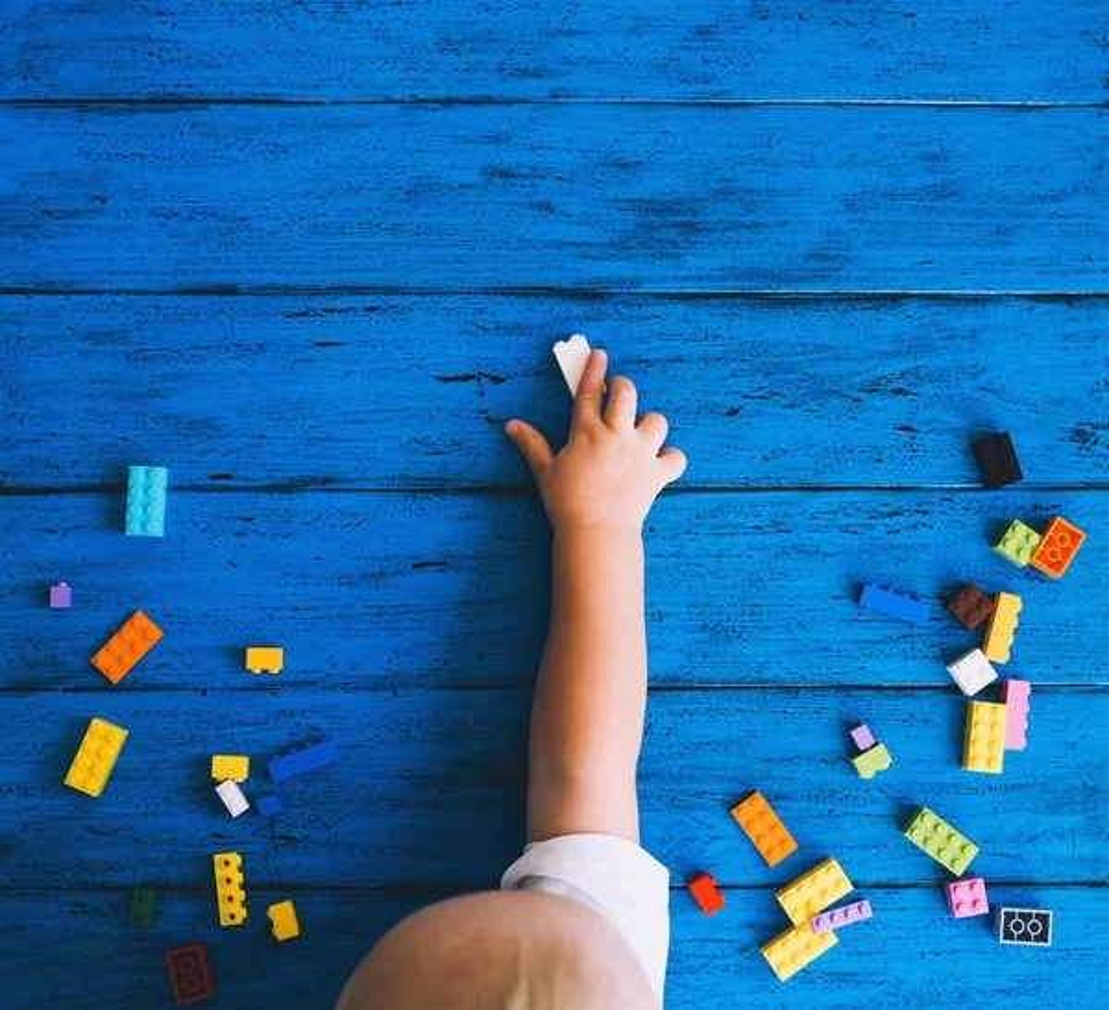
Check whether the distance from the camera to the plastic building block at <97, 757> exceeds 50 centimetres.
yes
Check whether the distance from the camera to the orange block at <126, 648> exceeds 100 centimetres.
no
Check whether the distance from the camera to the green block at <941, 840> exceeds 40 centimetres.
yes
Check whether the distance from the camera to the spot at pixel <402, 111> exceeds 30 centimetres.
yes
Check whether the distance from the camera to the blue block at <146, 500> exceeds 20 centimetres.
yes
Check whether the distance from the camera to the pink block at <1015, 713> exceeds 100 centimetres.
no
